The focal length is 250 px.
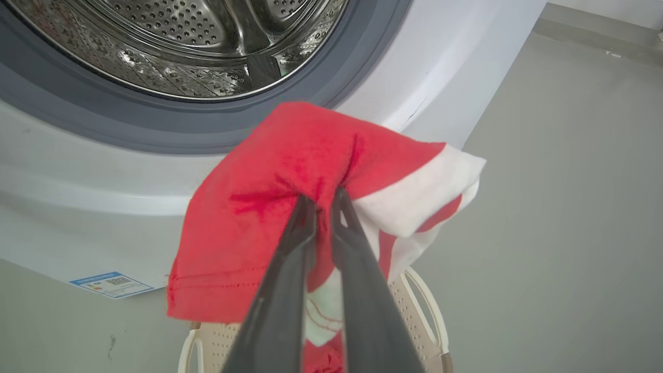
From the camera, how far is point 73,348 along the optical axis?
42.1 centimetres

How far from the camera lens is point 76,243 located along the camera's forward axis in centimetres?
29.6

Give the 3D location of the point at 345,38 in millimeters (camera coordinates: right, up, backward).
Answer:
(16, 141, -252)

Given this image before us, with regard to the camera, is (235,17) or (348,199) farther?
(235,17)

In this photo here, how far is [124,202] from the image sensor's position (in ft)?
0.914

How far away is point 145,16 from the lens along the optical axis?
1.575 feet

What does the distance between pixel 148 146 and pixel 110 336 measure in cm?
42.0

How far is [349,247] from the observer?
0.078 metres

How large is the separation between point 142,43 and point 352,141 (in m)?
0.602

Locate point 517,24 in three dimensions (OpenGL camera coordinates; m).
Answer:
(0.177, 0.147, -0.231)

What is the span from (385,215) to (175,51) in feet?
2.022

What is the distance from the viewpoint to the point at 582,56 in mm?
1037

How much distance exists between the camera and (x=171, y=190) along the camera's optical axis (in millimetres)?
300

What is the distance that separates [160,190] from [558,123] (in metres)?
1.047

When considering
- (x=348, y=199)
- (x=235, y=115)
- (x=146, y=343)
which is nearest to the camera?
(x=348, y=199)

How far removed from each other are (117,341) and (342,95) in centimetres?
56.1

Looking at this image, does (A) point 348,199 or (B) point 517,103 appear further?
(B) point 517,103

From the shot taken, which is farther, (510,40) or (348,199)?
(510,40)

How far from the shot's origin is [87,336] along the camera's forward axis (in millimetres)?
433

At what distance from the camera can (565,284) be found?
486 millimetres

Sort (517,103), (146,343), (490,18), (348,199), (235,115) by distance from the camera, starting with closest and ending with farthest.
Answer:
(348,199) → (490,18) → (235,115) → (146,343) → (517,103)

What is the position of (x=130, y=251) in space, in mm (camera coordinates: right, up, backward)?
(-270, -98, -341)

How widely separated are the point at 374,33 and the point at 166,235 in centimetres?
34.4
